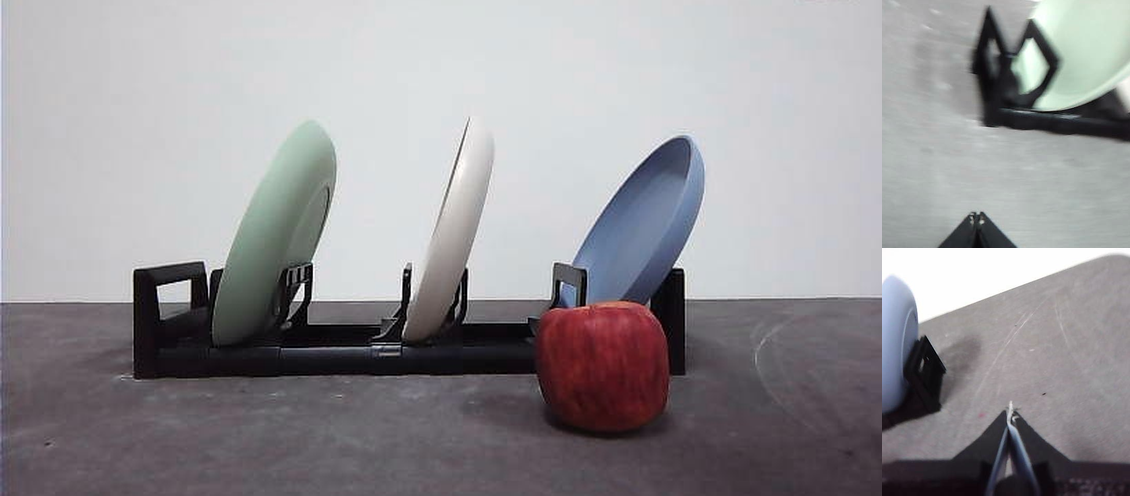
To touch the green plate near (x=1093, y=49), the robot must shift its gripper 118 millimetres right, 68 millimetres up and 216 millimetres forward.
